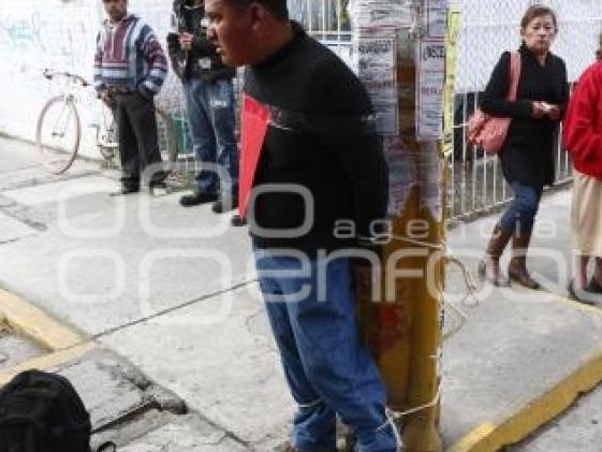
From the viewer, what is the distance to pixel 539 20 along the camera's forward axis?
409cm

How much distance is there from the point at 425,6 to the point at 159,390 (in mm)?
2176

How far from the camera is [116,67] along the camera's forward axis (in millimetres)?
6602

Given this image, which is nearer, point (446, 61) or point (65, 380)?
point (446, 61)

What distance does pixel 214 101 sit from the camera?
616 centimetres

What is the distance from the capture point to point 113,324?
4220 mm

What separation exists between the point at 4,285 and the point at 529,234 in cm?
338

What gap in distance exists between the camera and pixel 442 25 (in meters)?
2.22

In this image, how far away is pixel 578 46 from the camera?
7.32 m

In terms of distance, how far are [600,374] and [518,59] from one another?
185 centimetres

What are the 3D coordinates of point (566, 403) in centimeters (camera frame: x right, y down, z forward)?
(121, 81, 329)

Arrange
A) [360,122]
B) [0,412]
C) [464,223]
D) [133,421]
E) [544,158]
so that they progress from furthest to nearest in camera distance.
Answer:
[464,223]
[544,158]
[133,421]
[0,412]
[360,122]

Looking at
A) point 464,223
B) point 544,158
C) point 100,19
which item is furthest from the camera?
point 100,19

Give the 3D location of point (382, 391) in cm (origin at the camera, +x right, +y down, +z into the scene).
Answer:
(27, 56, 247)

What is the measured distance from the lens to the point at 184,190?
7.00 metres

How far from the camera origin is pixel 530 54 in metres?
4.22

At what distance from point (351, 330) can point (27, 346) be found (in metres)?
2.47

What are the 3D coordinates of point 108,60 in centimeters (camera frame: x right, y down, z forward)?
(-166, -143, 662)

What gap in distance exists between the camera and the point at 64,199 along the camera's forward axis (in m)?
6.99

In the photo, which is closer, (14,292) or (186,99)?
(14,292)

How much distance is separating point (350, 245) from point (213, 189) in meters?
4.31

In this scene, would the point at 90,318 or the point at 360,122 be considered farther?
the point at 90,318

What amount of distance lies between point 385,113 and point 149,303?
2.61 metres
